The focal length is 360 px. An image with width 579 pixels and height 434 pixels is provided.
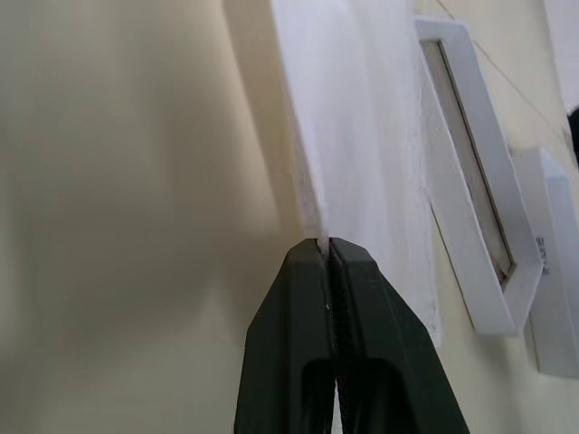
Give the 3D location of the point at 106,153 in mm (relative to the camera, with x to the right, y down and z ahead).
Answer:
(-46, -16, 89)

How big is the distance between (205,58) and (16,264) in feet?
0.26

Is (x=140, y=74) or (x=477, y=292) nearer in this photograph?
(x=140, y=74)

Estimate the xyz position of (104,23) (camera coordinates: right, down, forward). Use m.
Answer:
(-0.049, -0.052, 0.093)

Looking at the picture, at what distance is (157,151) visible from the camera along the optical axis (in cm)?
9.7

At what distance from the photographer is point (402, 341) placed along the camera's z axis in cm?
6.2

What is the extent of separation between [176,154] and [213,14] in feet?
0.18

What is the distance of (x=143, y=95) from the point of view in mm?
97

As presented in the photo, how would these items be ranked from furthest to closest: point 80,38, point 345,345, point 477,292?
point 477,292
point 80,38
point 345,345

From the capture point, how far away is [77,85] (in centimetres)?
8.7

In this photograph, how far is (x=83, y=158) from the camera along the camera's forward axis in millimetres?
86

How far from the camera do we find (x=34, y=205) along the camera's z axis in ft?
0.26

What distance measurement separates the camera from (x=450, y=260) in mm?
217

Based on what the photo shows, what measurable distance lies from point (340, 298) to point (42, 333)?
6.6cm

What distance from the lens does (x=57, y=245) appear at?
0.265ft

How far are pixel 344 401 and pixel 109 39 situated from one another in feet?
0.34

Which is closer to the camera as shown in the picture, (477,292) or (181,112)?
(181,112)

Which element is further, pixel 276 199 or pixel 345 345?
pixel 276 199

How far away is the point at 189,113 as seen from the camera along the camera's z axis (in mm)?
106

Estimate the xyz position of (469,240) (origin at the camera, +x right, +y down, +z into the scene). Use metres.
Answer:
(0.106, 0.013, 0.209)

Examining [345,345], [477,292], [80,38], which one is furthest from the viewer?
[477,292]

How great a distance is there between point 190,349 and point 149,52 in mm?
84

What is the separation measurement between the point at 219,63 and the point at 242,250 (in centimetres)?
6.2
